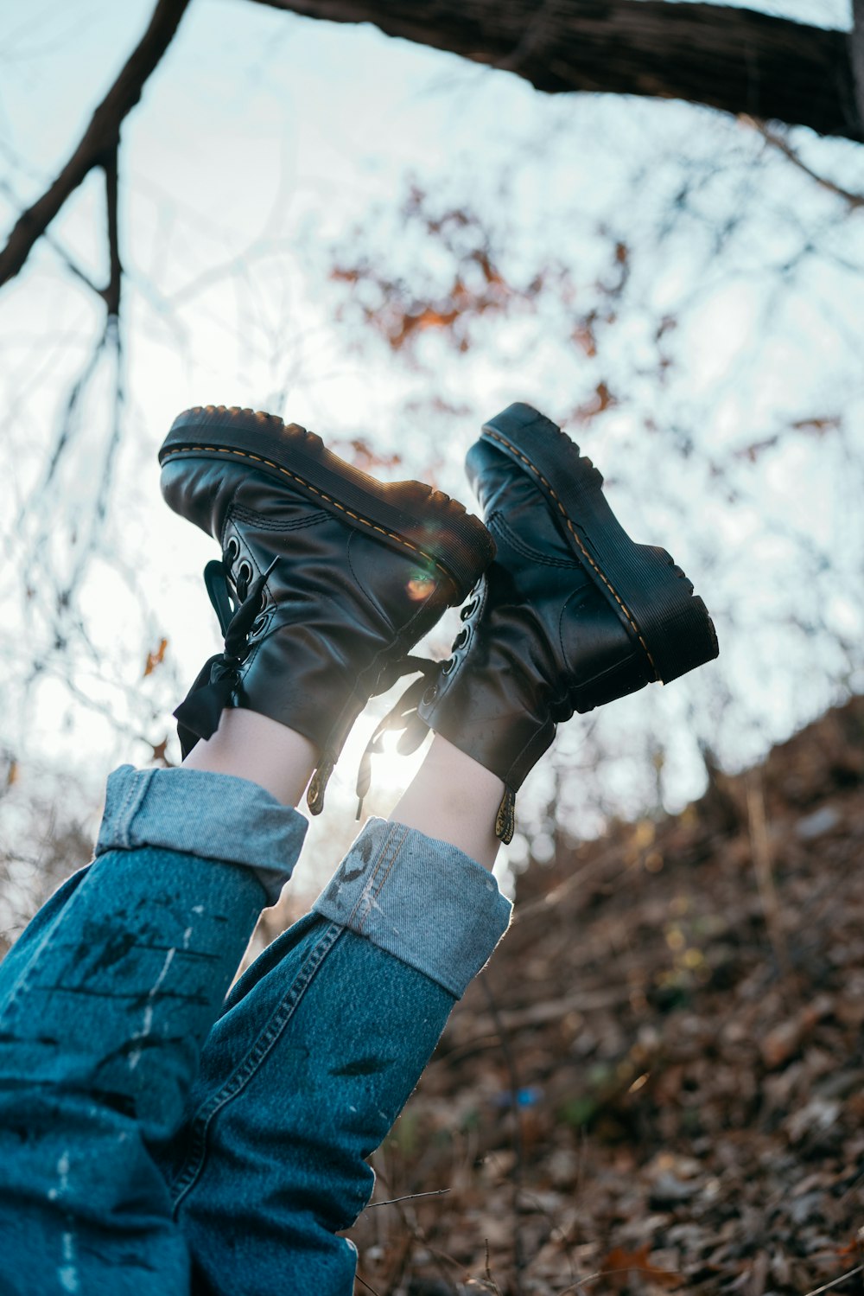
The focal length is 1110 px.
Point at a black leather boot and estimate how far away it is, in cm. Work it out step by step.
Position in the image: (555, 607)
Edge pixels: (505, 840), (575, 447)
Apparent size = sqrt((575 - 505)^2 + (840 - 447)^2) = 399 px
True size ≈ 29.2 cm
Depth = focal length * true size / apparent size = 1110 * 29.2 / 399 = 81.2 cm
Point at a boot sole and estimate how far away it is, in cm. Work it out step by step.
Position in the image: (339, 486)
Edge pixels: (178, 416), (491, 556)
Apparent size = sqrt((491 - 178)^2 + (556 - 416)^2) = 343 px
True size ≈ 24.3 cm
Depth = focal length * true size / apparent size = 1110 * 24.3 / 343 = 78.6 cm
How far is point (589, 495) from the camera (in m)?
0.855
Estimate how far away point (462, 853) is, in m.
0.738
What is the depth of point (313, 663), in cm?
73.5
